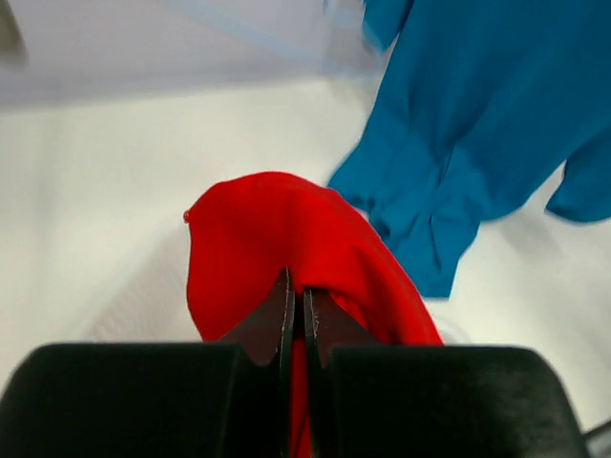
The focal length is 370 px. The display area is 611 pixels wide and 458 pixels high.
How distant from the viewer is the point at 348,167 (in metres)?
0.60

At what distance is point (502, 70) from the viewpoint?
1.626 ft

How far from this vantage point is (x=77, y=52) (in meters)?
0.59

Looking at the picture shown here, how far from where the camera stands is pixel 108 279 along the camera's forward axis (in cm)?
45.9

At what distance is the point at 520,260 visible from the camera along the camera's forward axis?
560mm

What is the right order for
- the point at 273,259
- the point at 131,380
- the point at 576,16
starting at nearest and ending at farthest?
the point at 131,380 < the point at 273,259 < the point at 576,16

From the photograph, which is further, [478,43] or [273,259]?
[478,43]

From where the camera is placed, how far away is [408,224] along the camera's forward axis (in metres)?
0.55

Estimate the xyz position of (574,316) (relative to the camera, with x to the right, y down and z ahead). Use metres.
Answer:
(0.376, 0.118, 0.517)

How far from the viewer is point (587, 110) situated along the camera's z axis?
431mm

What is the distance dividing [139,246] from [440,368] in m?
0.51

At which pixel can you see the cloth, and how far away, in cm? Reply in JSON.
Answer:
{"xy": [277, 239], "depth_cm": 14.4}

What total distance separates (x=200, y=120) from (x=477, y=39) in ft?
1.46

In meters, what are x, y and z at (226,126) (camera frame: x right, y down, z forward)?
(-0.139, -0.184, 0.643)

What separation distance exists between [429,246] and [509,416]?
538mm

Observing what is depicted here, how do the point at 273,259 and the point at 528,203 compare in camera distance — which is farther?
the point at 528,203

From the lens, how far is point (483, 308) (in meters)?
0.51

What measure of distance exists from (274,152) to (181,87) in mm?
237
